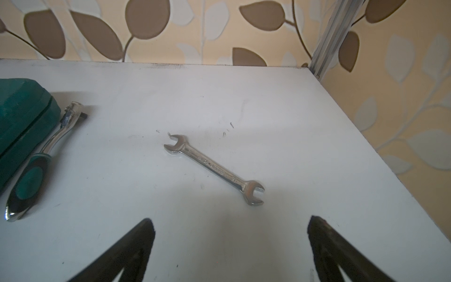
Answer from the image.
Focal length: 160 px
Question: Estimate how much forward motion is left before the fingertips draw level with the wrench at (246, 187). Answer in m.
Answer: approximately 0.080 metres

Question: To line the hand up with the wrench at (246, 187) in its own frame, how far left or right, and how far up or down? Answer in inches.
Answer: right: 0.9 inches; down: 1.6 inches

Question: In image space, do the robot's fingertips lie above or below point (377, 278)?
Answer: above

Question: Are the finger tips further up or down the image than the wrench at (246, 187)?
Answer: down

